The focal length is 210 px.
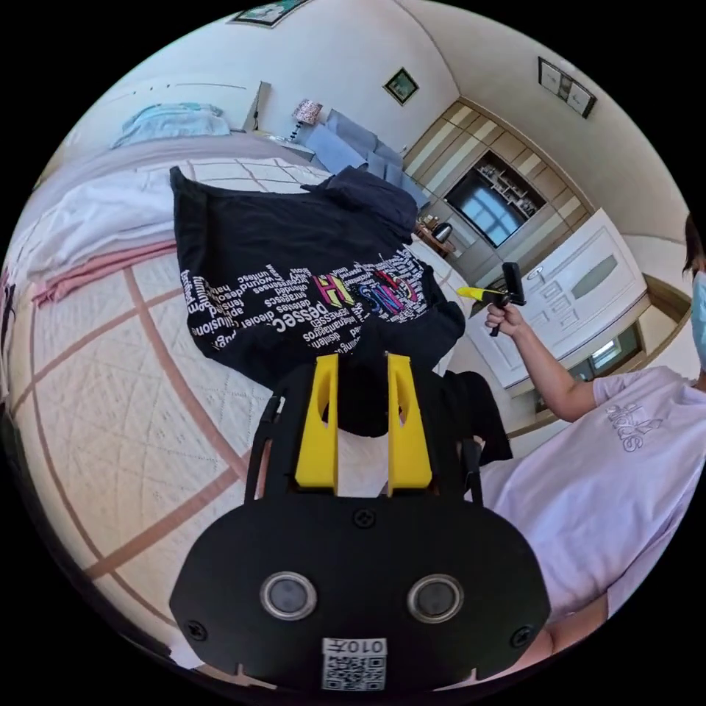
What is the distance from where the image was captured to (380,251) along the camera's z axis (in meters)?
0.464

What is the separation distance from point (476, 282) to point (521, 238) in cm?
109.7

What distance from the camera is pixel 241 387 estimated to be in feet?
0.561

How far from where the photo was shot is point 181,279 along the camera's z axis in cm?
16.6

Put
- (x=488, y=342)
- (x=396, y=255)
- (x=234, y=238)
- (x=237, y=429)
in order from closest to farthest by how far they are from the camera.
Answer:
1. (x=237, y=429)
2. (x=234, y=238)
3. (x=396, y=255)
4. (x=488, y=342)

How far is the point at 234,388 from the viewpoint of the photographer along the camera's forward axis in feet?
0.548

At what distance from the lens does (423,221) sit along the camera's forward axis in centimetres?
205.1

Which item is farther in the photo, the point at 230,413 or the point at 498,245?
the point at 498,245

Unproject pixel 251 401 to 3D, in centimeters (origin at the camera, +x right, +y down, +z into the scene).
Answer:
(-9.4, 3.7, 17.0)

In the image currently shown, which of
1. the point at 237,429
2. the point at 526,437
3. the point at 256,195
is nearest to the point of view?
the point at 237,429

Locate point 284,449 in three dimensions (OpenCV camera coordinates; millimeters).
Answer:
(-26, 33, 70)

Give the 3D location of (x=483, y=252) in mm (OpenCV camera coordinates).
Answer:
(2050, -1739, 2676)

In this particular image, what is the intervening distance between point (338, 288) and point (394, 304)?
0.117 m

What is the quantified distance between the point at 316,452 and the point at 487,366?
2435 millimetres

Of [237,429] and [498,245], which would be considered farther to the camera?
[498,245]

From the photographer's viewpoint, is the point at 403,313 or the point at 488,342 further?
the point at 488,342

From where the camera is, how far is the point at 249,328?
0.171m

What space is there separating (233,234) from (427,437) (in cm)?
35.0

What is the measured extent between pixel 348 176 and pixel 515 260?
3231mm

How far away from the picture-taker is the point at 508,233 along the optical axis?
7.622 ft

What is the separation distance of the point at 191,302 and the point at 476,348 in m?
2.391

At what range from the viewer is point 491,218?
236.3 centimetres

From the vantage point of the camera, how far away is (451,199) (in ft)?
8.309
